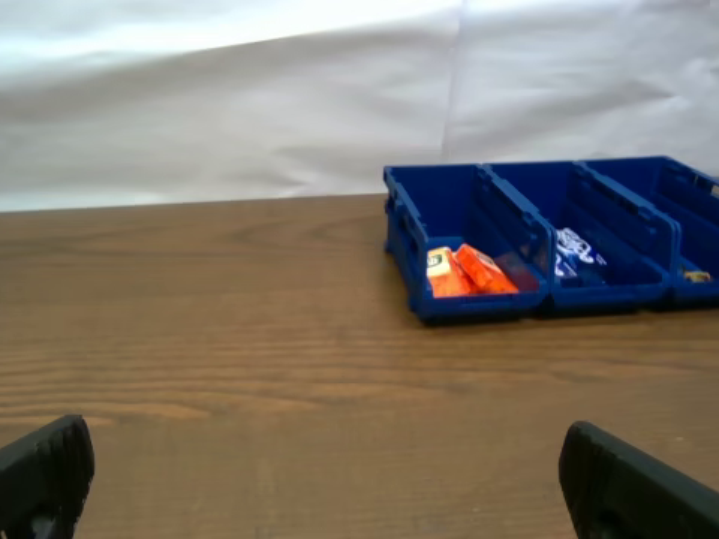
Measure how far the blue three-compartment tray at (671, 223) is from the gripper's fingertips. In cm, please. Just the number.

38.6

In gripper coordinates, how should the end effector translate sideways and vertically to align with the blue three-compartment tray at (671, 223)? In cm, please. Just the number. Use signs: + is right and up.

(25.1, -5.7)

